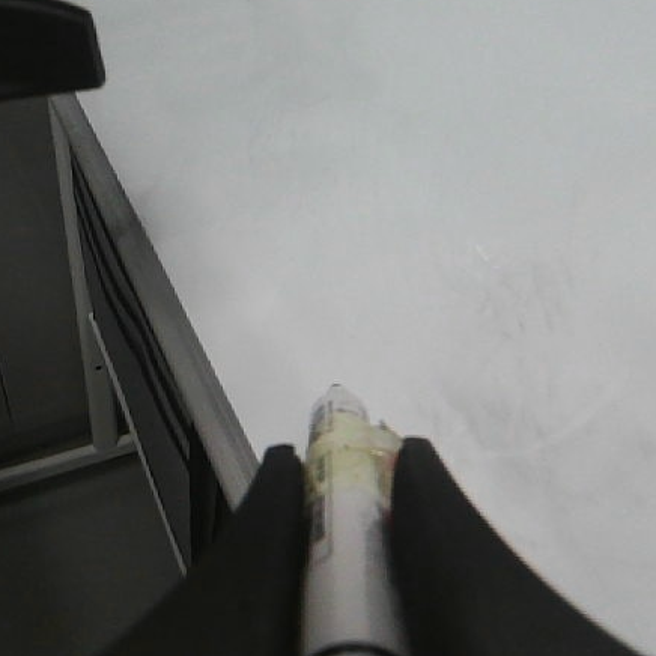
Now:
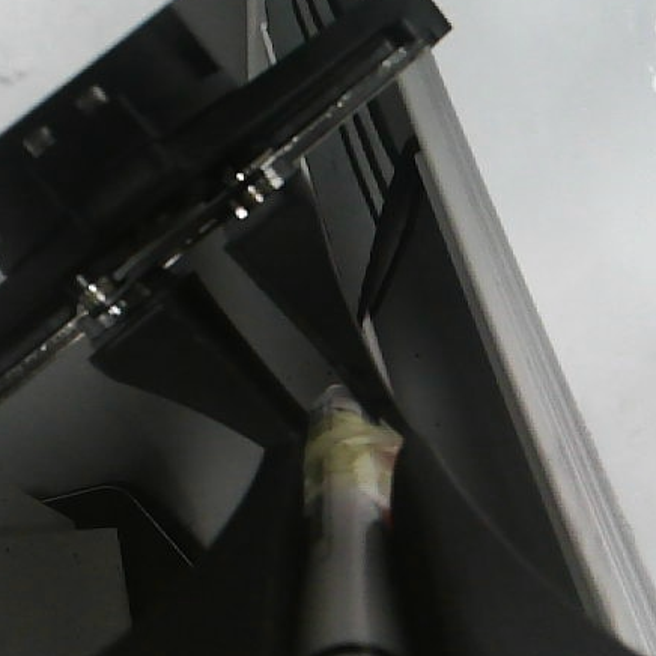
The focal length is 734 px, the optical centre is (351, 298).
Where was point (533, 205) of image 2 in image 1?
[261, 399]
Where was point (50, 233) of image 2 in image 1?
moved
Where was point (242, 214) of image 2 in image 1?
moved
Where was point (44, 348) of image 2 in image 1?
moved
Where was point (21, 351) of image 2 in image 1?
moved
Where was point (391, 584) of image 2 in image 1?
on the gripper
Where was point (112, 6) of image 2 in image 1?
out of view
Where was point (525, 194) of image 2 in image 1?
[254, 392]
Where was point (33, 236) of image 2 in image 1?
moved
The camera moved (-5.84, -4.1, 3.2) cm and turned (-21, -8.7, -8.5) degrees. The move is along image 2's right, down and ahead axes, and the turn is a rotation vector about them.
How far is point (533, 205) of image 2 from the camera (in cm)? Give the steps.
Match in image 1: (261, 399)
Lens distortion: small
Without the rotation = (261, 399) rotated by (21, 8.7, 8.5) degrees = (379, 121)
Disparity in x = 379 − 533 = -154 px
Pixels from centre = 379 − 351 = 28 px
Depth = (focal length × move right − pixels from centre × move ahead) / disparity = (734 × (-5.84) − 28 × 3.2) / (-154) = (-4286.56 − 89.6) / (-154) = -4376.16 / (-154) = 28.4 cm
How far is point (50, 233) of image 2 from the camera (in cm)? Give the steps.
Match in image 1: it moved, so can't triangulate
Estimated depth ≈ 15.1 cm
